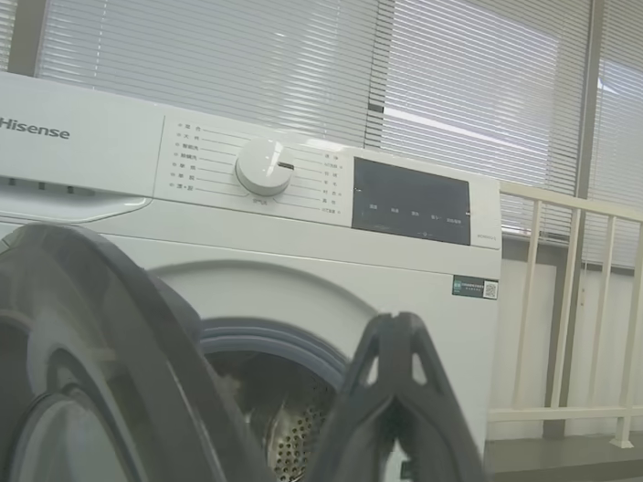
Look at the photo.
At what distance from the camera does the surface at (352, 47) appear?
1.23 meters
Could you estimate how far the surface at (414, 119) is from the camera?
1.26 meters
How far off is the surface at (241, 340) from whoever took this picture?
0.46 meters
